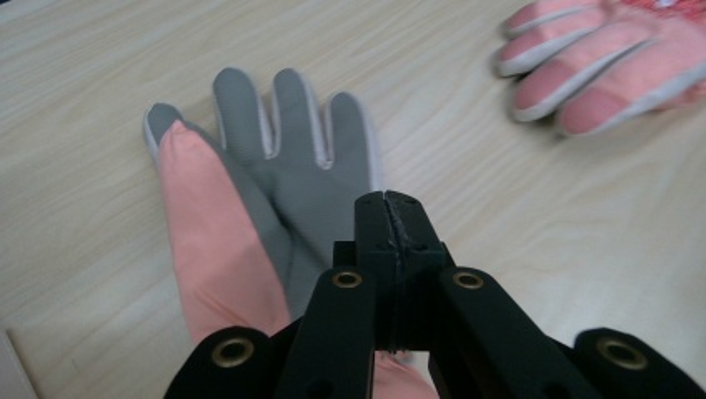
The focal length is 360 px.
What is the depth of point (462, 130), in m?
0.23
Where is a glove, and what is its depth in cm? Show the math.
Position in the image: (260, 190)
Edges: (168, 219), (381, 172)
Size in pixels = sqrt((381 - 168)^2 + (219 - 172)^2) = 218 px
True size ≈ 10.0 cm
Distance from the camera = focal length * true size / size in pixels = 360 * 10.0 / 218 = 16.5 cm
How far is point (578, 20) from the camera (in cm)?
23.0
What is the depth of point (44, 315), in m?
0.17
